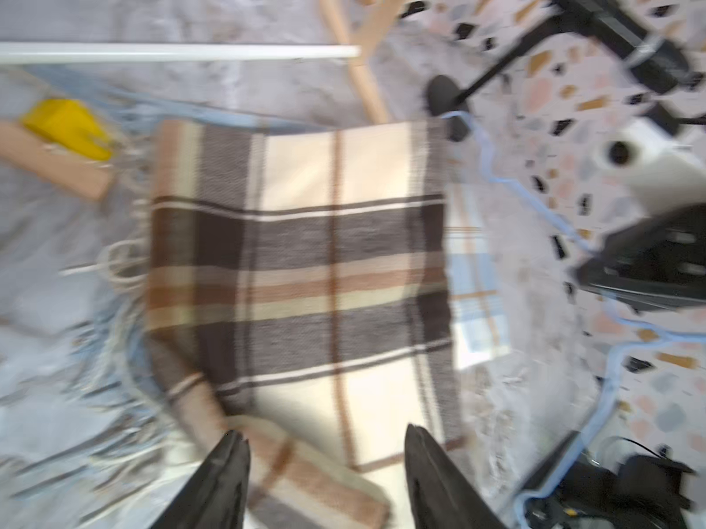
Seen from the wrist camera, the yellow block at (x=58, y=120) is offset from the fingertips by 8 inches to the left.
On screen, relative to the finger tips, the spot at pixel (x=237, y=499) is lower.
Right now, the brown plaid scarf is 6 inches from the gripper tips.
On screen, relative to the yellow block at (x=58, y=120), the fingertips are lower.
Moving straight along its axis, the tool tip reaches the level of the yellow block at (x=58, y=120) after 7 inches.
